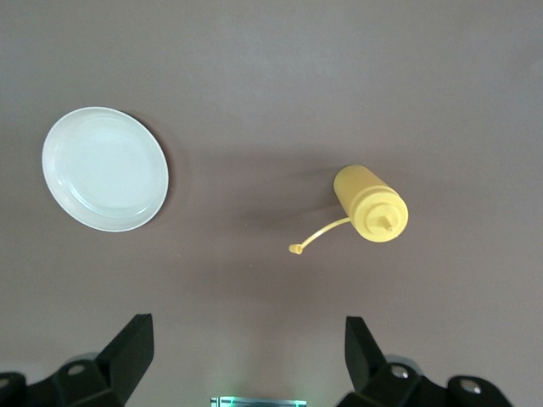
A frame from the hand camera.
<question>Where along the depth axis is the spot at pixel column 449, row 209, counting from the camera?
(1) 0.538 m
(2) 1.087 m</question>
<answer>(1)</answer>
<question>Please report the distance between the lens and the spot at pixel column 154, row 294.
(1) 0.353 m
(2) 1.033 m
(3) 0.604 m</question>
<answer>(3)</answer>
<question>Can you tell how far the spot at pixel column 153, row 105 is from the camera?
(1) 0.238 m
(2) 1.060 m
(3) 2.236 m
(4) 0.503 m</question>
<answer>(4)</answer>
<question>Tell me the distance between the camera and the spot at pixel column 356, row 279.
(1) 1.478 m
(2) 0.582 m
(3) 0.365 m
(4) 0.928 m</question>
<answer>(2)</answer>
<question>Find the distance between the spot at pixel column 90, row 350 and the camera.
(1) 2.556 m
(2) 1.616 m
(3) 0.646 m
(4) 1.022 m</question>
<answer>(3)</answer>
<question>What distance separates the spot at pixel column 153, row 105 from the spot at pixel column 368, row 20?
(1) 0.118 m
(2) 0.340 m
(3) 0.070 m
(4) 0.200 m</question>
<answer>(2)</answer>
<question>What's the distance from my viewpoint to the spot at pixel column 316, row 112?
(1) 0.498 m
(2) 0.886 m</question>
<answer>(1)</answer>
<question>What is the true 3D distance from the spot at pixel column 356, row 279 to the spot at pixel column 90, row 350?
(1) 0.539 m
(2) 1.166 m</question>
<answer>(1)</answer>
